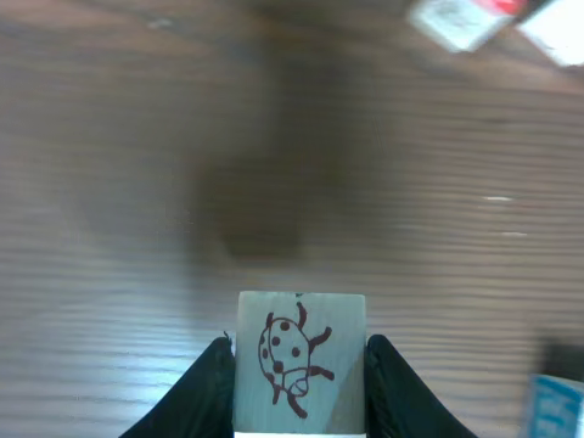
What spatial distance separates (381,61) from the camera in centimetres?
17.5

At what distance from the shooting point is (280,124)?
6.59 inches

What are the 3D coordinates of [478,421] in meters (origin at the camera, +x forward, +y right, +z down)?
(0.173, 0.083, 0.090)

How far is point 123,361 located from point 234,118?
0.11 meters

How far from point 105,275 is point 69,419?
0.06 metres

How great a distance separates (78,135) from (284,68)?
0.09m

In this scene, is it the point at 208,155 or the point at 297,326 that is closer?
the point at 297,326

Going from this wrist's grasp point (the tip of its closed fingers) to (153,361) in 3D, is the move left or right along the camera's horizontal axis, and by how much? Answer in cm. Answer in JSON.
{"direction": "left", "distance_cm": 5.5}

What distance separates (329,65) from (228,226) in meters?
0.08

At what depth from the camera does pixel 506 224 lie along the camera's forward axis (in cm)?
17.9

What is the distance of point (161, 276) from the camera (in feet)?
0.52

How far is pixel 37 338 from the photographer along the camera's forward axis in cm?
15.1

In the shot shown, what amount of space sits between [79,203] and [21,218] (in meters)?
0.02

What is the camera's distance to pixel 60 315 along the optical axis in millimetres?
152

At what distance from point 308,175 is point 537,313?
0.405ft

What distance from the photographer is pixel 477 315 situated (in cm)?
17.6

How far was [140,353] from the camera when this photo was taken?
15.6cm

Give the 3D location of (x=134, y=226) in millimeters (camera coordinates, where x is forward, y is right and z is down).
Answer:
(158, -63, 3)

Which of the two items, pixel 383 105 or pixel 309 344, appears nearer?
pixel 309 344

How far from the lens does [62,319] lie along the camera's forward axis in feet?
0.50

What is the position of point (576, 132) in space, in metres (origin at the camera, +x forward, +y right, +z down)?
(0.187, 0.136, -0.042)

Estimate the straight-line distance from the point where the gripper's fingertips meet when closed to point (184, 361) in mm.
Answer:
79

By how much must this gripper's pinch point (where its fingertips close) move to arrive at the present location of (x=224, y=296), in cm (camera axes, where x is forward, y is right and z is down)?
(6.6, -2.7, -0.3)

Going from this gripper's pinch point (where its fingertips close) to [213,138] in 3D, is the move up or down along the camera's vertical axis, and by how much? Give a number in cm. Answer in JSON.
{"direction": "up", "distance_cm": 6.7}

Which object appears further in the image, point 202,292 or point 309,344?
point 202,292
